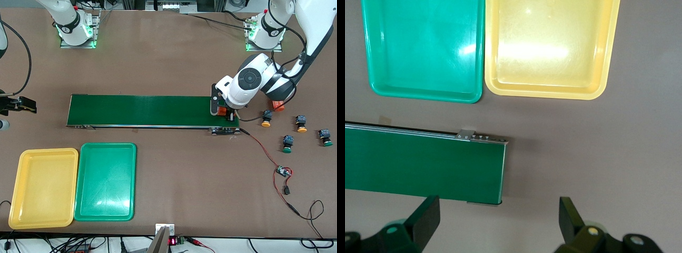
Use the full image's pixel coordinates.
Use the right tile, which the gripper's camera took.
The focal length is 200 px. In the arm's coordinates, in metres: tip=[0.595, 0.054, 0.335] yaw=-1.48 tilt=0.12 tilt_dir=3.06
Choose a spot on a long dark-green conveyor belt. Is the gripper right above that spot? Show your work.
Long dark-green conveyor belt: at (419, 163)
Going straight down, the gripper lands at: (511, 120)
Offset right in the picture ≈ -0.206 m
Offset up in the picture ≈ -0.084 m
Picture right, in the arm's axes = (cos(yaw), sin(yaw)) = (cos(-1.48), sin(-1.48)) = (0.091, -0.996)
Picture up, in the arm's axes = (-sin(yaw), cos(yaw)) = (0.996, 0.091)
Move = offset right × picture right + offset up × picture up = -0.206 × (0.091, -0.996) + (-0.084) × (0.996, 0.091) = (-0.102, 0.198) m
New position = tip + move = (0.595, 0.054) + (-0.102, 0.198) = (0.493, 0.252) m
Distance to move = √((-0.102)² + 0.198²) = 0.223 m
Lined up (within 0.02 m)? 0.223 ≥ 0.02, so no
